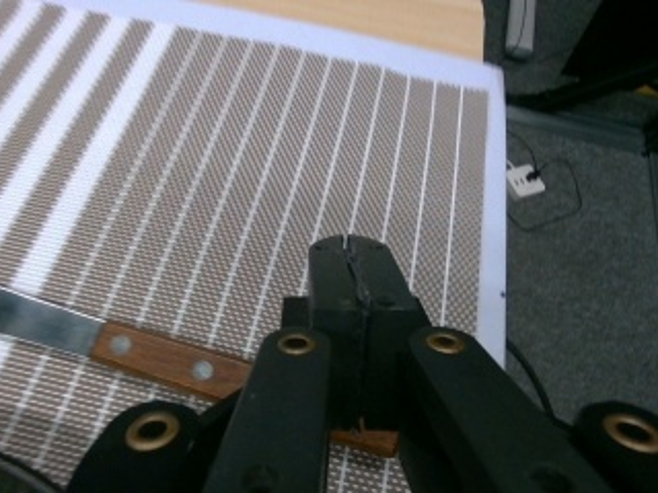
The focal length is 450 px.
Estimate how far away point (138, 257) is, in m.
0.162
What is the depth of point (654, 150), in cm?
101.1
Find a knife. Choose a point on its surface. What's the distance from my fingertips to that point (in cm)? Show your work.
Where the fingertips would meet: at (343, 271), depth: about 11.2 cm
Knife: at (181, 364), depth: about 13.6 cm
Forward = object depth - fingertip depth = 13.6 - 11.2 = 2.4 cm
Right of the fingertips: about -4.7 cm
Down from the fingertips: about 3.0 cm
Distance = sqrt(forward^2 + right^2 + down^2) = sqrt(2.4^2 + (-4.7)^2 + 3.0^2) = 6.1 cm
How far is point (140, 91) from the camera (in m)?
0.197
